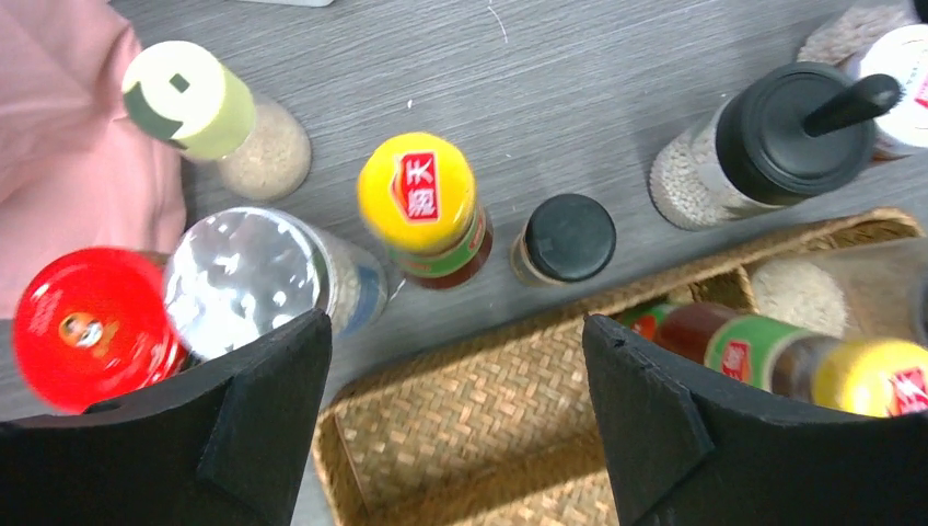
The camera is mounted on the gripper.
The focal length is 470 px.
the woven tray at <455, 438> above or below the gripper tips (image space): below
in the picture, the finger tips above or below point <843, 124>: below
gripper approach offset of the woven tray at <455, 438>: 29 mm
